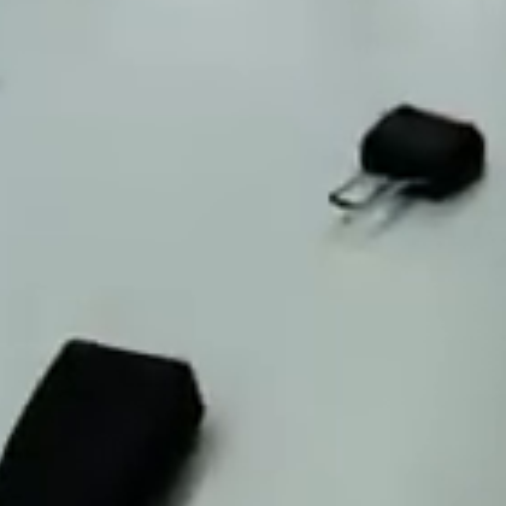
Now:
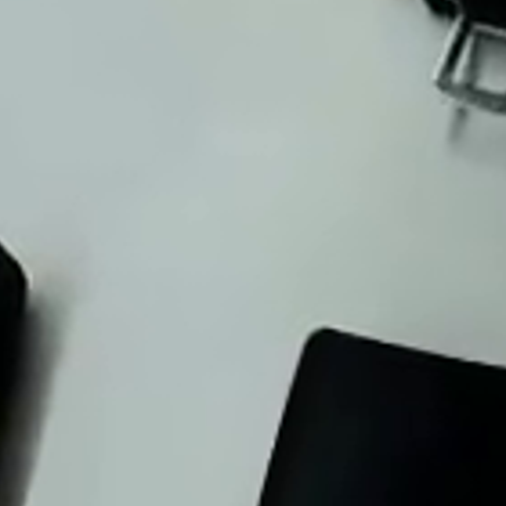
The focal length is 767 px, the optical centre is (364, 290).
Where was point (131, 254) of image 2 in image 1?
[277, 413]
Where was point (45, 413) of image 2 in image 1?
[199, 494]
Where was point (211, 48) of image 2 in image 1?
[354, 293]
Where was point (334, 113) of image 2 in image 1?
[427, 353]
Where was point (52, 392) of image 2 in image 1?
[207, 482]
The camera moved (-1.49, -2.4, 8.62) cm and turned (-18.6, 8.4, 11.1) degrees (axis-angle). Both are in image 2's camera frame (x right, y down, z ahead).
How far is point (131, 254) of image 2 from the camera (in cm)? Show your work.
Same point in image 1: (277, 413)
Lens distortion: too large to triangulate
Depth by eye: about 16.2 cm
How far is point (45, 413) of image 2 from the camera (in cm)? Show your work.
Same point in image 1: (199, 494)
Lens distortion: too large to triangulate
Depth by eye: about 14.4 cm
